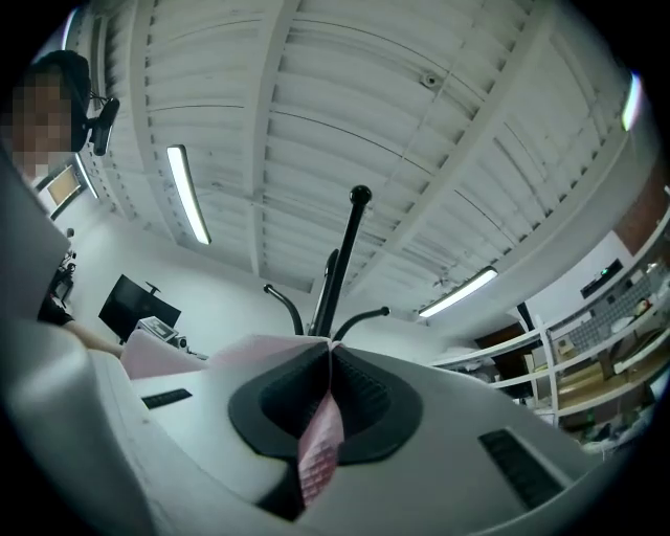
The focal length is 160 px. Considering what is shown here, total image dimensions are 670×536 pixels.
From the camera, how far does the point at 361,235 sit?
5.498 ft

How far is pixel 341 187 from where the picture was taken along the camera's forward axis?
1.309 meters

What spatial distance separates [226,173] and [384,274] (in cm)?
225.9

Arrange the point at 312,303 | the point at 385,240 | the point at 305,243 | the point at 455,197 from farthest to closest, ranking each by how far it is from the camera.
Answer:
the point at 312,303
the point at 305,243
the point at 385,240
the point at 455,197

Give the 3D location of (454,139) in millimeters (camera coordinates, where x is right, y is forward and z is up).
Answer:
(896, 802, 931)

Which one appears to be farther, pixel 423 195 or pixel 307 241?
pixel 307 241

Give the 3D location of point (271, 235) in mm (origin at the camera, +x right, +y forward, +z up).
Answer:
(-785, 1906, 387)

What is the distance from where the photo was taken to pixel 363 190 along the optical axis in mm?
140

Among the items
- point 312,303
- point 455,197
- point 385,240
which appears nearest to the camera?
point 455,197

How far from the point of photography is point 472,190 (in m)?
1.040

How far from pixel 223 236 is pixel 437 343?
4201 mm

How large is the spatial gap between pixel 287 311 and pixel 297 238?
1.084 metres

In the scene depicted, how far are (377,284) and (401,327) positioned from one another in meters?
1.040

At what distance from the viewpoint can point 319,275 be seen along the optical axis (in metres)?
2.404

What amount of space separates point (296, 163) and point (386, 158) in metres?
0.740

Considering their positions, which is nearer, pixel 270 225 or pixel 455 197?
pixel 455 197

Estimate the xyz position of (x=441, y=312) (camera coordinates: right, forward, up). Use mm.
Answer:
(2105, 2667, -921)

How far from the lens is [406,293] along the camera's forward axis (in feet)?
7.871

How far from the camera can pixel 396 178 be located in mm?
1156

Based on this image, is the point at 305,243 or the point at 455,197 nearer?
the point at 455,197

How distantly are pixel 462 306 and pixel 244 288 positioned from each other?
3.678 meters

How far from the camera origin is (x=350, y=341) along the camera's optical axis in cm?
204.6

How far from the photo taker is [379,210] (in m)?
1.422
